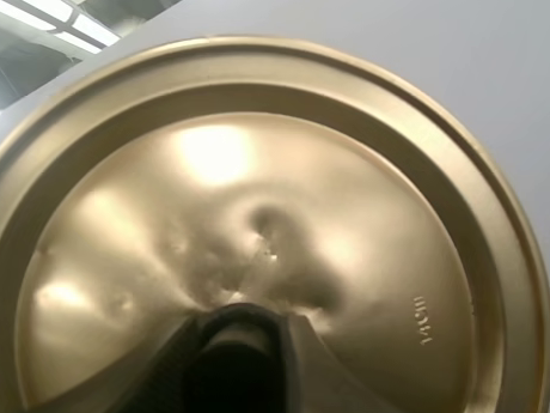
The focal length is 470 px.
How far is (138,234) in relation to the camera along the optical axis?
16.2 centimetres

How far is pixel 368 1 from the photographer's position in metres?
0.44

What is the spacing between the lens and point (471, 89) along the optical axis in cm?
42.2

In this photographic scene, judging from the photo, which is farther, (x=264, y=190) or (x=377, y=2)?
(x=377, y=2)

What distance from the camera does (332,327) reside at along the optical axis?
157mm

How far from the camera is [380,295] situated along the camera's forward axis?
0.518ft

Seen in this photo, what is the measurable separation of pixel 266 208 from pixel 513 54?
36.8cm

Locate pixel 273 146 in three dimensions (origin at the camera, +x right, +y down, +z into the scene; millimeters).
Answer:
(0, -21, 164)

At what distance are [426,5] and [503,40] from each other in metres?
0.08

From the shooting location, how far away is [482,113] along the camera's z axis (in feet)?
1.36

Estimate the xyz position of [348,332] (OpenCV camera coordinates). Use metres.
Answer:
(0.025, 0.043, 0.157)

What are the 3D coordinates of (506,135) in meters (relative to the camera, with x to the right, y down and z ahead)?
(0.206, -0.063, 0.407)

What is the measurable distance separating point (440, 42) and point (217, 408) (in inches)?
16.33

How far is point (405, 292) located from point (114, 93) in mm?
120

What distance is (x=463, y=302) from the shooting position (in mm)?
158

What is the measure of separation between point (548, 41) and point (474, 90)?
0.260 ft

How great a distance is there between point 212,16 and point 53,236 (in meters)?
0.35

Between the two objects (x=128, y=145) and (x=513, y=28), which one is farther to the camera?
(x=513, y=28)

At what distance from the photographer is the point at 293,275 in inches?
6.24

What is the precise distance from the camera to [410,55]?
43.5 cm

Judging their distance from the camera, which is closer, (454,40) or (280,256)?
(280,256)
